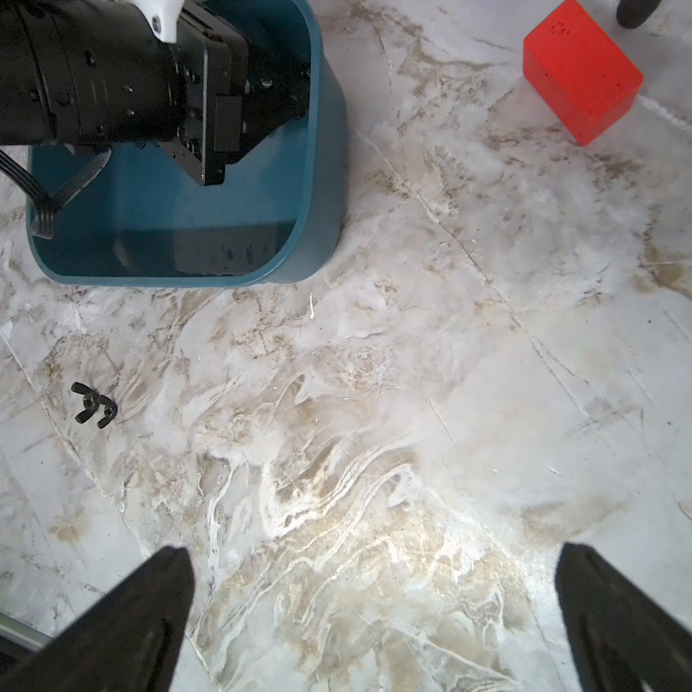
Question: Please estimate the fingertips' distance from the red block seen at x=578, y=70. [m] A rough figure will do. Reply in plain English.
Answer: Measured from the fingertips, the red block seen at x=578, y=70 is 0.23 m away.

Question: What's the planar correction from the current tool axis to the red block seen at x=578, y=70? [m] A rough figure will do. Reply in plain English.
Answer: To line the gripper up with the red block seen at x=578, y=70 in its own frame, it should move 0.10 m to the right and 0.12 m up.

